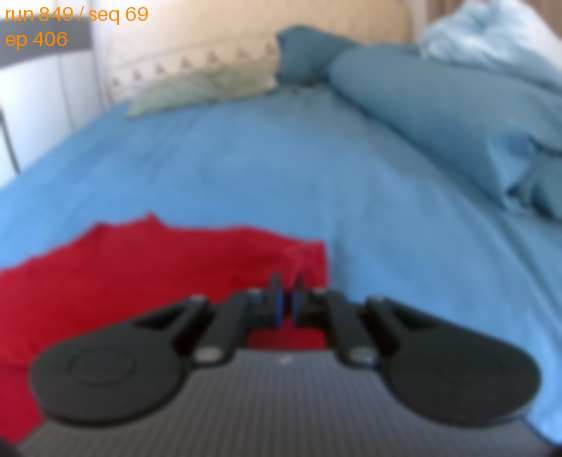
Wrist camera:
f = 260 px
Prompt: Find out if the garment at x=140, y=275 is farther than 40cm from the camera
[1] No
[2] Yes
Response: 1

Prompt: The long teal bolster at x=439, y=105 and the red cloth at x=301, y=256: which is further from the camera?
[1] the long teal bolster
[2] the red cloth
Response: 1

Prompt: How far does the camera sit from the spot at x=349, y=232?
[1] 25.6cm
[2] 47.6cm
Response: 1

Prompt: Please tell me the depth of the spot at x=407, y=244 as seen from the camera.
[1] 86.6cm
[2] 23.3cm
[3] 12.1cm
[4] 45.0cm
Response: 2

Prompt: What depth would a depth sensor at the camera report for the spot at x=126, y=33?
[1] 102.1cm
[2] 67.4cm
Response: 1

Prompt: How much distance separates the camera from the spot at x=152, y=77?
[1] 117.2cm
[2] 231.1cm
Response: 1

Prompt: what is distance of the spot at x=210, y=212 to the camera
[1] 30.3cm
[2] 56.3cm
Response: 1

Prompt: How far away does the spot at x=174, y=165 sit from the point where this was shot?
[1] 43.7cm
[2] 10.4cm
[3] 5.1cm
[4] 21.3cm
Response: 1

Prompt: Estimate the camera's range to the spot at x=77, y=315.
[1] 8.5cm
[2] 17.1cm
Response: 2

